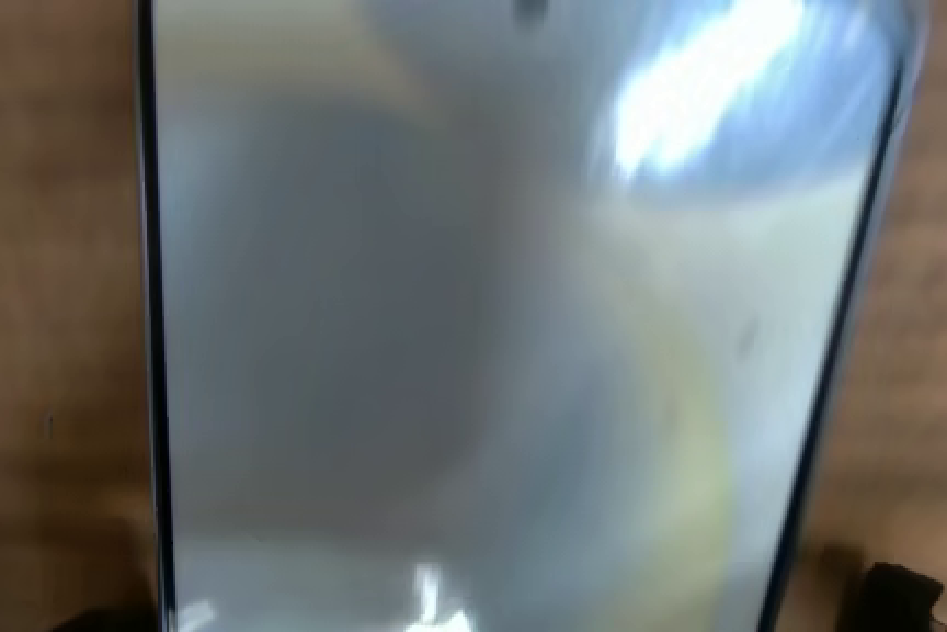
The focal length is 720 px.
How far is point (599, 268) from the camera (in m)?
0.074
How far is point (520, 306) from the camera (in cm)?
7.5
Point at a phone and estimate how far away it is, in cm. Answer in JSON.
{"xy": [514, 207], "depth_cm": 7.2}
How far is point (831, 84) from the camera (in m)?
0.070
